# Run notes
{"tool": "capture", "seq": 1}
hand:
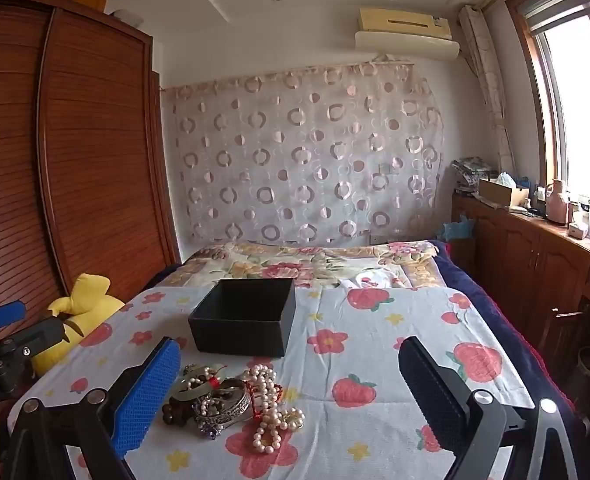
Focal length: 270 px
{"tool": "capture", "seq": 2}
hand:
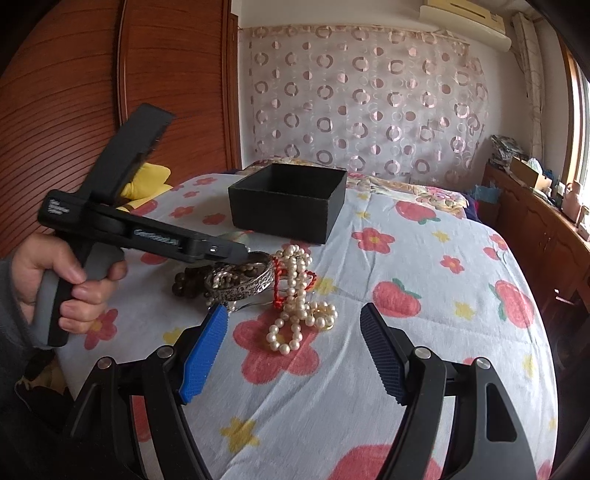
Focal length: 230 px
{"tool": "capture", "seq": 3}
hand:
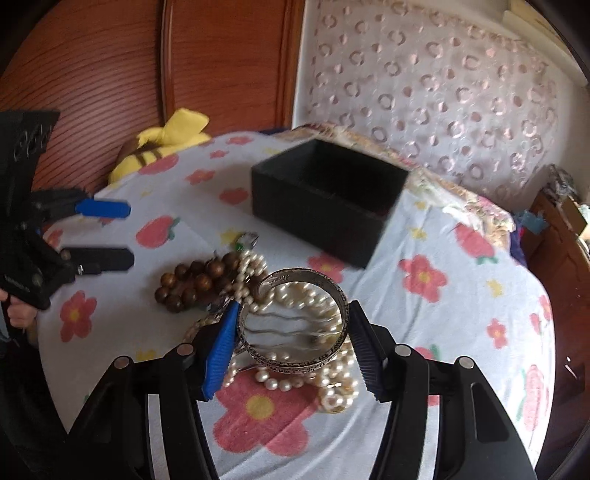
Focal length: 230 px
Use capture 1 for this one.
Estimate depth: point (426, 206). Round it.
Approx. 2.1 meters
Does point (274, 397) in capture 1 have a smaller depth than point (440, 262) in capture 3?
No
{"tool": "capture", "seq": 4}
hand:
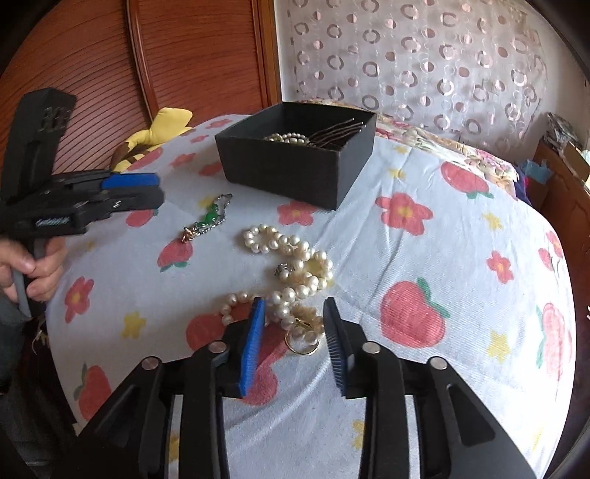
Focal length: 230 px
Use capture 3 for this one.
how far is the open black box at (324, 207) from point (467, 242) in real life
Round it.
Approx. 0.2 meters
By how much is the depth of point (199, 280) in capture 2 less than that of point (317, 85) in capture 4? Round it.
1.5 meters
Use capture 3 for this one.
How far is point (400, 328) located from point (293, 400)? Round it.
Approx. 0.1 meters
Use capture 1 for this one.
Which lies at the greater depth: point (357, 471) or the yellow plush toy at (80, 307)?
The yellow plush toy at (80, 307)
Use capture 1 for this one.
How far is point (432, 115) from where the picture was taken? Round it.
Approx. 1.9 meters
